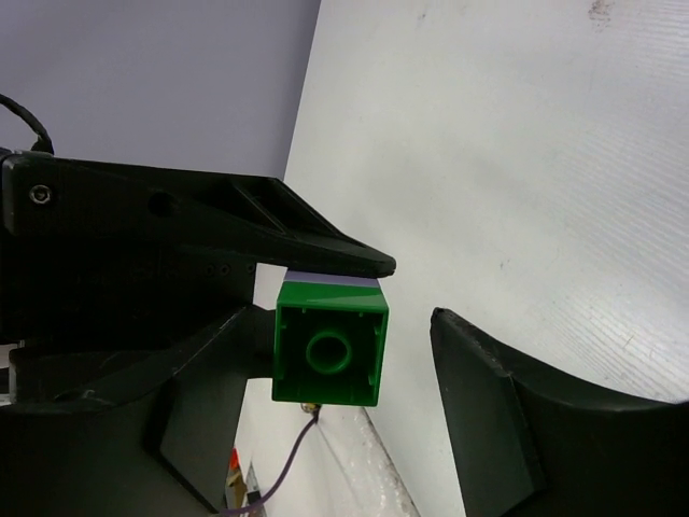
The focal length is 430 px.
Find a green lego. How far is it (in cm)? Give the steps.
Location: (331, 318)
Opposite edges: (326, 403), (334, 275)
Size in pixels = √((334 - 326)² + (403 - 275)²) = 128 px
Real size ≈ 4.0 cm
Distance from the camera = focal length · real size / size in pixels = 430 · 4.0 / 128 = 13.4 cm
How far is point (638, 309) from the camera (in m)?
0.238
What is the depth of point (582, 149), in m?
0.269
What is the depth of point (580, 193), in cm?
27.0
